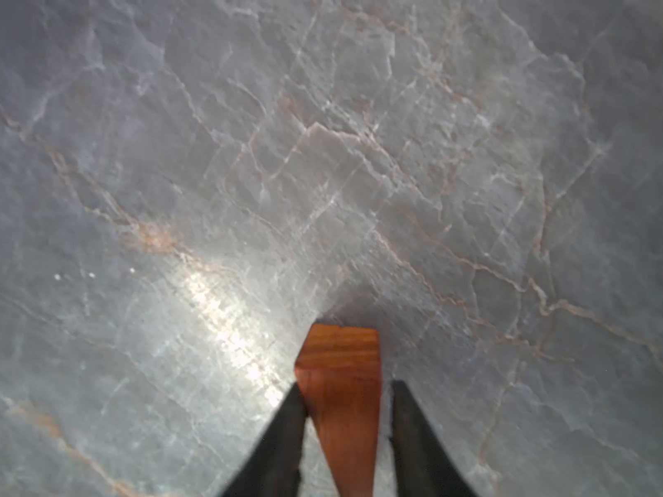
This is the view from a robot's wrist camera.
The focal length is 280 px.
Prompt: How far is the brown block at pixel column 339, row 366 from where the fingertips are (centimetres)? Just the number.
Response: 2.0

